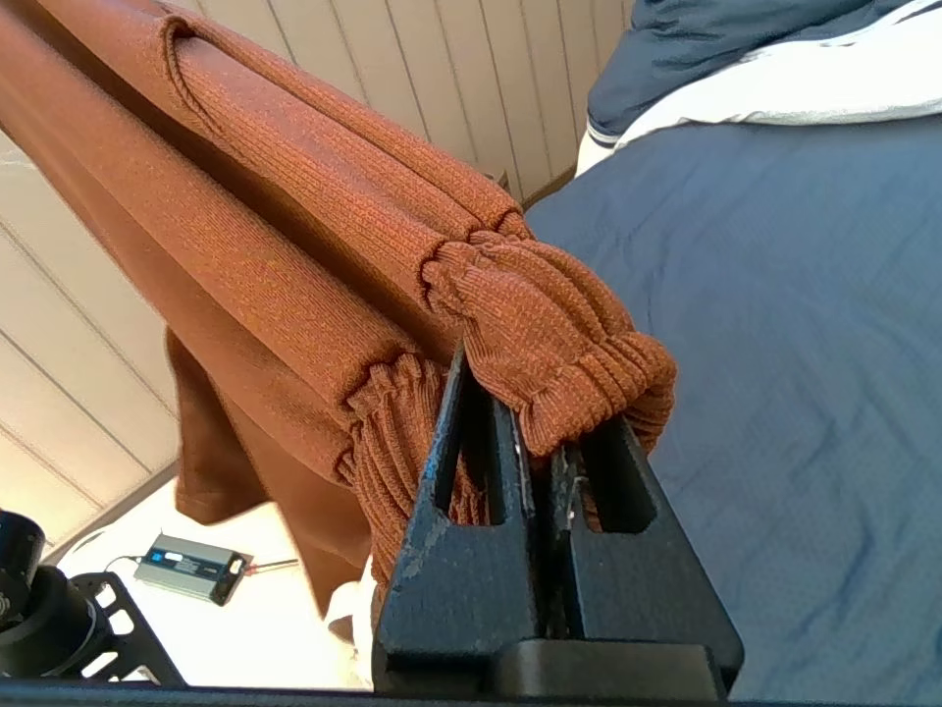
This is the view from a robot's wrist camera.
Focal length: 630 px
Check whether the width of the small grey box is under 0.2 m. True or false?
true
